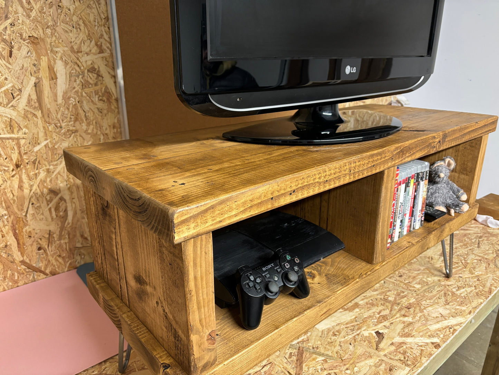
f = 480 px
Is the wooden side panel at (105, 242) or the grey plush rat toy at (444, 188) the nearer one?
wooden side panel
Where along the depth axis is the black game console at (263, 254), counting from the camera, in cm? Roughly is fine. Digits only.
96
closest to cam between the black game controller at (269, 285) and the point at (421, 180)?
black game controller at (269, 285)
Depth reading at the point at (385, 212), in cm? Roughly is fine. Digits only.
99
